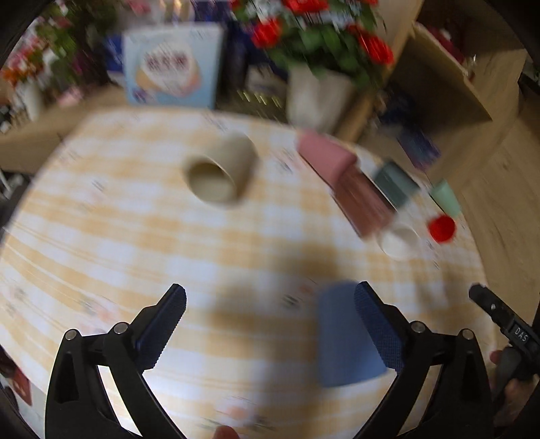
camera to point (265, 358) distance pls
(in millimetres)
182 millimetres.
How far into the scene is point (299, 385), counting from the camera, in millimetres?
I'd estimate 170 millimetres.
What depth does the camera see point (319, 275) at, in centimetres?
That's 25.1 centimetres.
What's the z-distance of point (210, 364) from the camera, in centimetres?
About 16.6 centimetres.
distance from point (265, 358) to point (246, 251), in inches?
Estimated: 4.9 inches.
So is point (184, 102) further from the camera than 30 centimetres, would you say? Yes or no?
Yes
